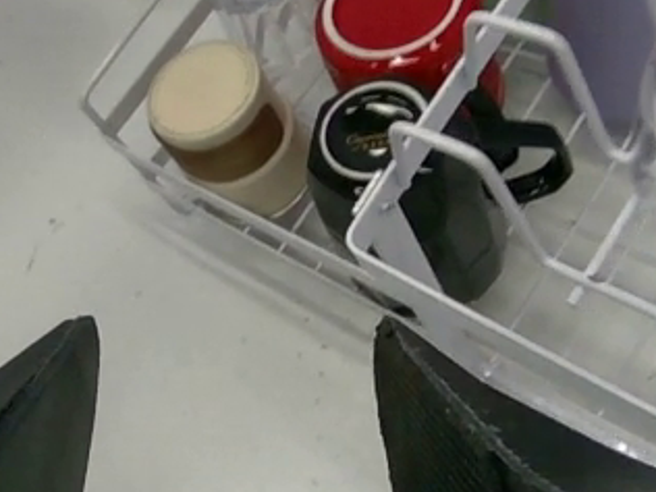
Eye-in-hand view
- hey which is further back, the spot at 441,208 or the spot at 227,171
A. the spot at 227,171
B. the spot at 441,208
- A.
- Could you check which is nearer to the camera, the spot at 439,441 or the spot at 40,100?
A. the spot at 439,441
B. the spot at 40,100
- A.
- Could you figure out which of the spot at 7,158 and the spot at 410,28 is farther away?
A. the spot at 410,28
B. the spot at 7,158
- B.
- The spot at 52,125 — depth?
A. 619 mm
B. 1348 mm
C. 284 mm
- A.
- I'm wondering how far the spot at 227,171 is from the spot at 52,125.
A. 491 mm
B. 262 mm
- B.
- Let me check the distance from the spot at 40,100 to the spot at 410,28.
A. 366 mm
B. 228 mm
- A.
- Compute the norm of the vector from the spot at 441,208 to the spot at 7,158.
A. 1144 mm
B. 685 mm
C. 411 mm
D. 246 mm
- C.
